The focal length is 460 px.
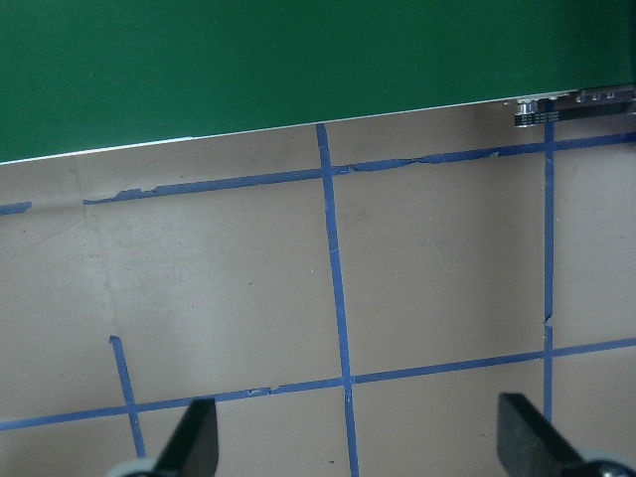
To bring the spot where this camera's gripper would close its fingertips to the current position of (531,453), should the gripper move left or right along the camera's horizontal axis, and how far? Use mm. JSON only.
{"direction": "right", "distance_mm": 44}

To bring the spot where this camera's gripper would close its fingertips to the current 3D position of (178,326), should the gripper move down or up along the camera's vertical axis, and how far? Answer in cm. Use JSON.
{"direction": "down", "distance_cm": 3.8}

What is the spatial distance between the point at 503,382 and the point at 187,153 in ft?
1.439

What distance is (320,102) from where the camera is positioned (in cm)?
39.5

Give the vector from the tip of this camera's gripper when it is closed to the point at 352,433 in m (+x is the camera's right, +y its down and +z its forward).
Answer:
(0.026, 0.172, 0.385)

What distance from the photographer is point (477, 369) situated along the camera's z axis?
53.7 cm

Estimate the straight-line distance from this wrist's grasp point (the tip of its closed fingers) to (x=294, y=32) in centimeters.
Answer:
32.2

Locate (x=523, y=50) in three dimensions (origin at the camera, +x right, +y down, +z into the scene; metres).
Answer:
(0.175, -0.162, 0.397)

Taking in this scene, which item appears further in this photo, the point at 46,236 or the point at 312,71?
the point at 46,236

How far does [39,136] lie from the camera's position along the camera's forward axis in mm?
384

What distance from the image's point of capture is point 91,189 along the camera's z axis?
46.6cm

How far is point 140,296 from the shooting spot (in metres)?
0.493

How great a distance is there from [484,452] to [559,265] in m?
0.244

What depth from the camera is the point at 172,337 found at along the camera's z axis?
505 millimetres

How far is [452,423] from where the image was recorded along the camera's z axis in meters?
0.550

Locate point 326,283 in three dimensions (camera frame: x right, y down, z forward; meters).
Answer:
(0.007, 0.049, 0.504)

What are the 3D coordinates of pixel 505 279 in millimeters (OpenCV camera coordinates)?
(207, 46, 516)

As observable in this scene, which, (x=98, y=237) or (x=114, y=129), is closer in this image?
(x=114, y=129)

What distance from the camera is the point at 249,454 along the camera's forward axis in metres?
0.541

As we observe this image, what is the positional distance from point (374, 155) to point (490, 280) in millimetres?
192

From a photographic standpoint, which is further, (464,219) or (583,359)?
(583,359)

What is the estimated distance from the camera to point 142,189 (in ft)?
1.539

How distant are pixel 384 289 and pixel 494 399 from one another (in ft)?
0.641

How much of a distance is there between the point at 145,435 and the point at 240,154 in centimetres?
33.8

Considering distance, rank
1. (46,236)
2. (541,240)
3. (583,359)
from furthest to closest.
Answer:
(583,359)
(541,240)
(46,236)

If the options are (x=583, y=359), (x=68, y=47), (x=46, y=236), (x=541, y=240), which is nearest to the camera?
(x=68, y=47)

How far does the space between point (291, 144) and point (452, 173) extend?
171 millimetres
